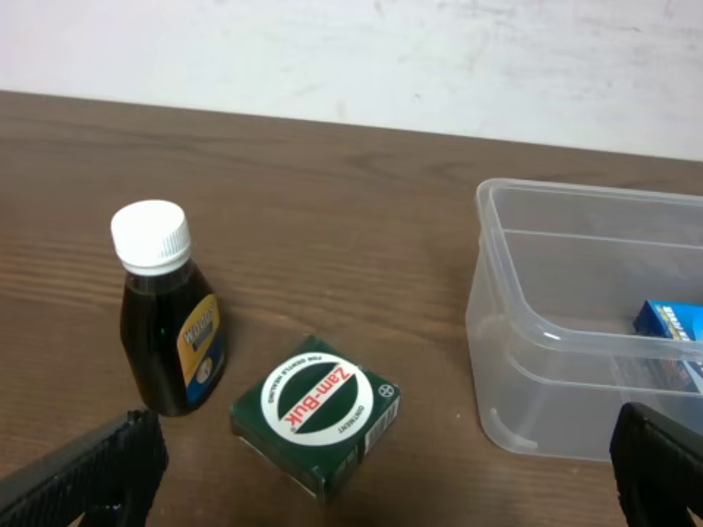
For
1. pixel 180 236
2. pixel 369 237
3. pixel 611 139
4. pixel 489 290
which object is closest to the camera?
pixel 180 236

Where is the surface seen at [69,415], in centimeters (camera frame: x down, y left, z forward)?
(8.0, 14.8, 25.6)

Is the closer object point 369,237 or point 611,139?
point 369,237

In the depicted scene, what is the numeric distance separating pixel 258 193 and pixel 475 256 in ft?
0.67

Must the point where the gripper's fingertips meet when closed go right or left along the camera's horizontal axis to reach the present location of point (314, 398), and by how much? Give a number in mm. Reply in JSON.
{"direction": "left", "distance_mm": 23}

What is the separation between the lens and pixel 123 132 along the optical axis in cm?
53.5

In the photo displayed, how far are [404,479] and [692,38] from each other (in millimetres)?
545

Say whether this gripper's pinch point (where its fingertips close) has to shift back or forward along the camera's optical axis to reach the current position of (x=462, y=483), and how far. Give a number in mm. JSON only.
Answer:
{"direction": "forward", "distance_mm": 140}

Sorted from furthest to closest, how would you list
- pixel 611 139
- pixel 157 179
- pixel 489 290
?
pixel 611 139, pixel 157 179, pixel 489 290

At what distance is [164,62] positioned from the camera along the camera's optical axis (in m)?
0.56

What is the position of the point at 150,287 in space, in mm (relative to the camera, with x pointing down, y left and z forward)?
(10, 87, 211)

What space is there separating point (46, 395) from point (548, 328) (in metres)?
0.26

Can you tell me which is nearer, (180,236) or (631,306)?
(180,236)

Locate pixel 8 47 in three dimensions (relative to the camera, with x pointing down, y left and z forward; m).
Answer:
(-0.252, 0.400, 0.573)

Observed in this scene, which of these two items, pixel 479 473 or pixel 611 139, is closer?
pixel 479 473

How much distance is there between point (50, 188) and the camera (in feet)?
1.42

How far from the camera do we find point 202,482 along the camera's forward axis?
23.0 cm

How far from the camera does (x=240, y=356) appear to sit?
29.3 centimetres

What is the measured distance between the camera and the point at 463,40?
512mm

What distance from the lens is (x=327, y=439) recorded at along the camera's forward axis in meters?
0.22

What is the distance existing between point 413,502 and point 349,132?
43.9 centimetres

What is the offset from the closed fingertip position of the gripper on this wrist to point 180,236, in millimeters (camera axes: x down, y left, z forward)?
(-46, 78, 115)

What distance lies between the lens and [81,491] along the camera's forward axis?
0.240ft

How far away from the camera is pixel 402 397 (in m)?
0.27

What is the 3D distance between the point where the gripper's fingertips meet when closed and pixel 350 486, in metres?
0.16

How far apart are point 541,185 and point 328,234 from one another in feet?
0.59

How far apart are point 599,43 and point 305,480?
526mm
